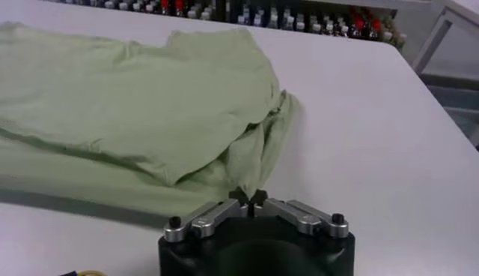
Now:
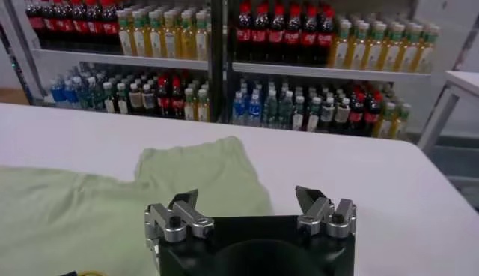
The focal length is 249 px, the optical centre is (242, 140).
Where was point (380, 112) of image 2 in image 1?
hidden
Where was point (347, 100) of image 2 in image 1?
[346, 28]
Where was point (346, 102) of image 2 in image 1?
[344, 30]
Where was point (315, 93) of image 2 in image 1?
[315, 20]
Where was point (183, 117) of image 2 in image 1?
hidden
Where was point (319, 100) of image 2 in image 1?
[319, 27]
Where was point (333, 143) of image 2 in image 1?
[326, 37]
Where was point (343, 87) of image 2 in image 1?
[344, 16]
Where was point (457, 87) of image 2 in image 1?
[452, 13]
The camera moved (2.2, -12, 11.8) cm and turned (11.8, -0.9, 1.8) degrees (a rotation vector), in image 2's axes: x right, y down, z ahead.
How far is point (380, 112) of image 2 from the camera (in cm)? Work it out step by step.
Match in image 1: hidden, so can't triangulate
Depth ≈ 119.0 cm
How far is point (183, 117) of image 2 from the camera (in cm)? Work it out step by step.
Match in image 1: hidden, so can't triangulate
Depth ≈ 132.2 cm
